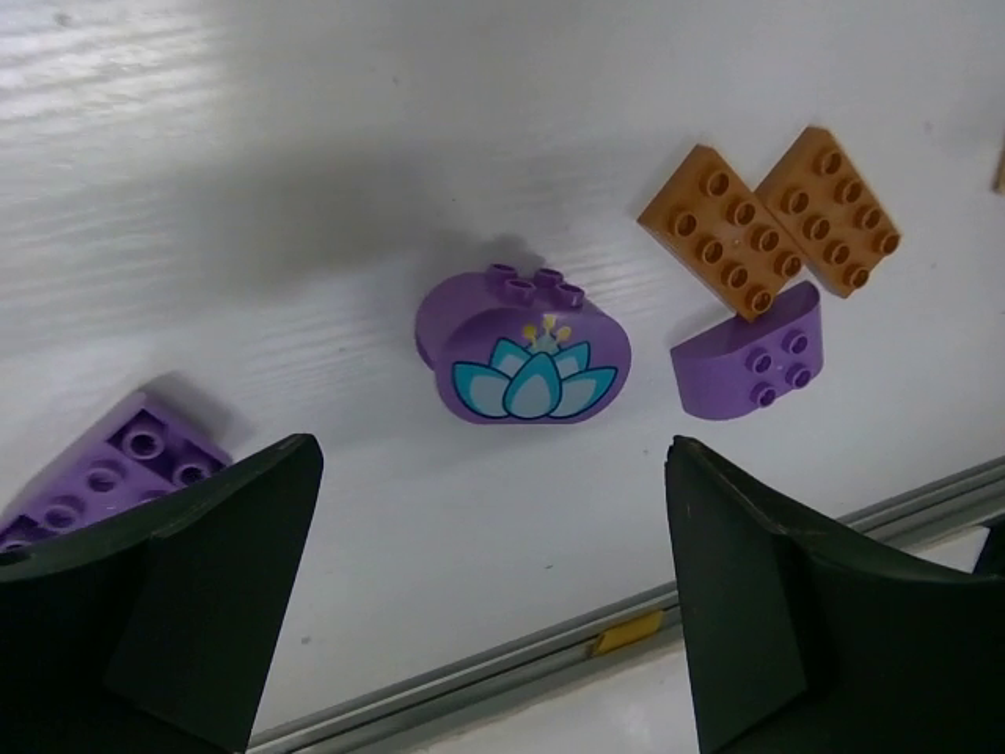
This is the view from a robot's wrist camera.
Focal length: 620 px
If a laser pointer's dot moved from the purple lego near (741, 365) to the purple rectangular studded brick near (142, 454) on a screen displaying this picture, would it travel left or right? Left.
If the purple lego near (741, 365) were pulled directly toward the purple rectangular studded brick near (142, 454), would it move to the right or left in the image? Left.
